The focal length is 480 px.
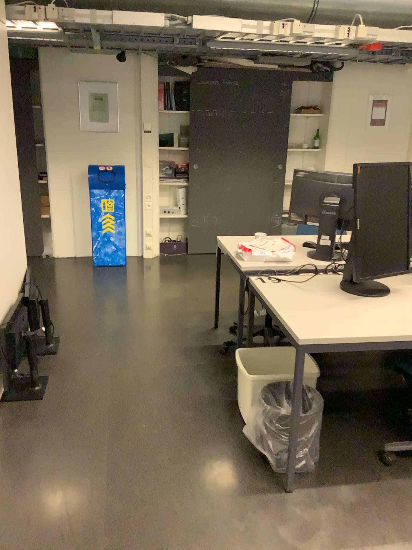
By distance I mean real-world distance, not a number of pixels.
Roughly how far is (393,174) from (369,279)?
522 mm

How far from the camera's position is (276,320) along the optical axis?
213 centimetres

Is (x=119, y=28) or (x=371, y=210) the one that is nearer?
(x=371, y=210)

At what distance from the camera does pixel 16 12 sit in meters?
3.05

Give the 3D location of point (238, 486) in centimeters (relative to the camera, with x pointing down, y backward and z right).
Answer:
(93, -212, 14)

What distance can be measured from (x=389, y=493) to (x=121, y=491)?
1.17m

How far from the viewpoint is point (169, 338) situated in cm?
359

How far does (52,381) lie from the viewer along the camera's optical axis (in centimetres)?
294

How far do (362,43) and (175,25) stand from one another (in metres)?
1.36

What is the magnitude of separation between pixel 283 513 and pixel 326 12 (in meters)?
3.32

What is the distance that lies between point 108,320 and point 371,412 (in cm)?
212

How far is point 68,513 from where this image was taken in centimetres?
196

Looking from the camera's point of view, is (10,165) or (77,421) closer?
(77,421)

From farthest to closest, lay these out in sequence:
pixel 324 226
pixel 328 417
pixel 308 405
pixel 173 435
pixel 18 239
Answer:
pixel 324 226 > pixel 18 239 > pixel 328 417 > pixel 173 435 > pixel 308 405

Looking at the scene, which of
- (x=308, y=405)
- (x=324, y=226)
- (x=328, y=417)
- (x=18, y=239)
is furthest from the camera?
(x=324, y=226)

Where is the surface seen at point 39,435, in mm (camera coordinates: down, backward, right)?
(805, -2421, -841)

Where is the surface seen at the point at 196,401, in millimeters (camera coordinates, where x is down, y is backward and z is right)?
(730, -2782, -57)

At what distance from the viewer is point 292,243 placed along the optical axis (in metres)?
3.18

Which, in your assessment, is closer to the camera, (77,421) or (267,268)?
(77,421)

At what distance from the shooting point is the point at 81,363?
317 cm

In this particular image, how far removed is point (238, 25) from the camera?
3.26 meters

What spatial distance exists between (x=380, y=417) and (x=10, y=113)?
2.73m

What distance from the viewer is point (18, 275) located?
2.93m
